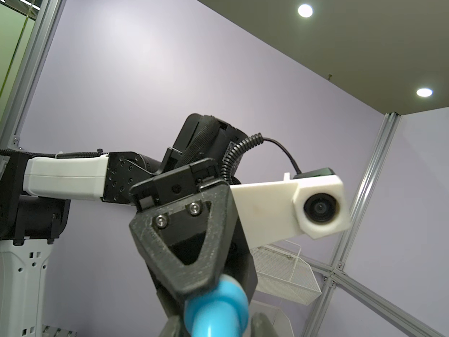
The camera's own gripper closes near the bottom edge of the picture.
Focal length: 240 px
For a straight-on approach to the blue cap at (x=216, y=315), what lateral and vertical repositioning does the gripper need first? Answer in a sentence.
Aligning the claw with the blue cap at (x=216, y=315) in the tool frame takes 0.0 centimetres to the left and 1.3 centimetres up.
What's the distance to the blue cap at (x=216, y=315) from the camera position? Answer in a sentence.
Relative to the camera, the blue cap at (x=216, y=315) sits at a depth of 8.5 centimetres.
